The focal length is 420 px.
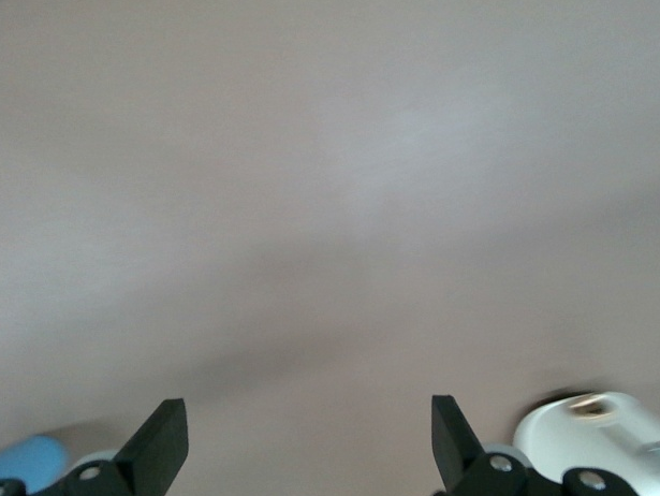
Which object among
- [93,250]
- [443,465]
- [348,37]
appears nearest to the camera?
[443,465]

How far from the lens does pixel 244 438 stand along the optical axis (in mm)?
481

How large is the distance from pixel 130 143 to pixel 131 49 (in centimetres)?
9.6

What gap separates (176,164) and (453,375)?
0.38 metres

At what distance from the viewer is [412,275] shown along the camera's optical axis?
0.46 meters

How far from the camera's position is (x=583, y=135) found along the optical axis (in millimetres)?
434

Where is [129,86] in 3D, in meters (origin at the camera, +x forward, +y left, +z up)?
(0.440, 0.211, 0.170)

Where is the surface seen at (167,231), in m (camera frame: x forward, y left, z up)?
(0.456, 0.176, 0.018)

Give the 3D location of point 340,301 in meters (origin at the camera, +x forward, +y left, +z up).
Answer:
(0.460, -0.012, -0.059)

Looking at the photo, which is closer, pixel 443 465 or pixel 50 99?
pixel 443 465

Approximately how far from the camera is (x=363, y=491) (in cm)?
48.5

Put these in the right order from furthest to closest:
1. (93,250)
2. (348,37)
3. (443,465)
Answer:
(93,250), (348,37), (443,465)

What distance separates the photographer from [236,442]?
48.2cm

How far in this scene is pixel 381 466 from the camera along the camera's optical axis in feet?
1.58

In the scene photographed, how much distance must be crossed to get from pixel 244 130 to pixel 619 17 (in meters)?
0.41

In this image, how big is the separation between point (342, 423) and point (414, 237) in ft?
0.75

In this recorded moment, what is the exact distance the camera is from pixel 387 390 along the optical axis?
1.543ft

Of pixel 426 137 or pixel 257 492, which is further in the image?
pixel 257 492

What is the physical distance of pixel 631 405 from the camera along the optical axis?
466mm

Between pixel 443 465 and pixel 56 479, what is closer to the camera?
pixel 443 465

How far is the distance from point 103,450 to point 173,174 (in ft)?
1.09

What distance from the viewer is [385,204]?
17.60 inches
